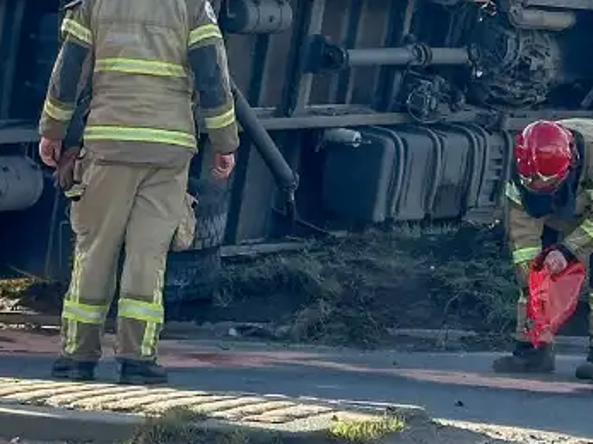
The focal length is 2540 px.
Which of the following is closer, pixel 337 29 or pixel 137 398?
pixel 137 398

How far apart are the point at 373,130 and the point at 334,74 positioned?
46cm

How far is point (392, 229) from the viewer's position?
579 inches

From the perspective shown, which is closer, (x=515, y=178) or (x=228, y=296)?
(x=515, y=178)

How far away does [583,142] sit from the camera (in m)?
11.1

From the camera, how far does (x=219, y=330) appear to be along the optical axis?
12.8 m

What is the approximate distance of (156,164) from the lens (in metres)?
10.0

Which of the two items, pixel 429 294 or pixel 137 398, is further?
pixel 429 294

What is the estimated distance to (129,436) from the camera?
8830 millimetres

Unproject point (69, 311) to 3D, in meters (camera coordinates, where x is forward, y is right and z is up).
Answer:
(10.26, -0.92, -0.36)

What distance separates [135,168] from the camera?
10044 millimetres

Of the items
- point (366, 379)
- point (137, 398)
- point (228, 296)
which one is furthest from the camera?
point (228, 296)

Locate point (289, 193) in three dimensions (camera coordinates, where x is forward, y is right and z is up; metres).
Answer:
(13.90, -0.04, 0.15)

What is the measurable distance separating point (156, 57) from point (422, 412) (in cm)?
179

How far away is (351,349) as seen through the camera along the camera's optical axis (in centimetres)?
1231

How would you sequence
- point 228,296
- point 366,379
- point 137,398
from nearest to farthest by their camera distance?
point 137,398 → point 366,379 → point 228,296

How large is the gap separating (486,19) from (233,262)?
309cm

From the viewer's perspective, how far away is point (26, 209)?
1206 centimetres

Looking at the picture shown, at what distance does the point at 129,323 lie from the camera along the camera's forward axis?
1007 centimetres

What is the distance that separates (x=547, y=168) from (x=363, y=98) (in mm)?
4105

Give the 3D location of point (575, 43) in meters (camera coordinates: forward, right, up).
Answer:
(17.35, 1.87, 1.20)

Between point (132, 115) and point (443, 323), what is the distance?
3.12 m

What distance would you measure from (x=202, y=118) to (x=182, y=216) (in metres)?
0.41
